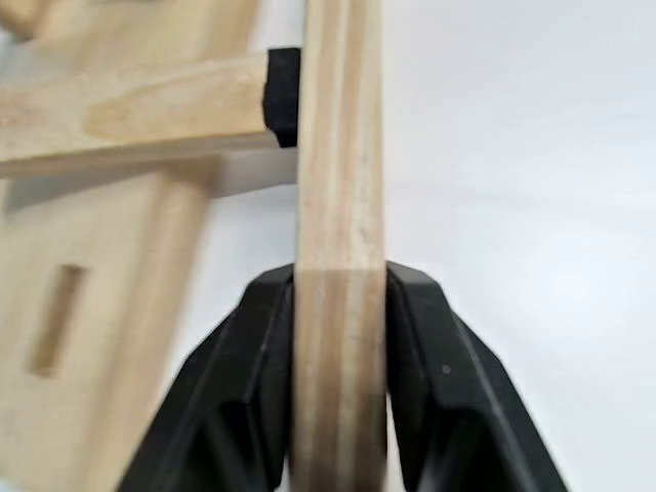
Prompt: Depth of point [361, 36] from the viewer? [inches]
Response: 3.6 in

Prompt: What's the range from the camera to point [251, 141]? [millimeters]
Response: 104 mm

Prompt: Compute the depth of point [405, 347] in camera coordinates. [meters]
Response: 0.061 m

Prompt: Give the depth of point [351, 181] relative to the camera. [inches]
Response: 3.2 in

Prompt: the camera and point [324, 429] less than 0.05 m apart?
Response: no

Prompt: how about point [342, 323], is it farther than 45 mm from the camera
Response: yes

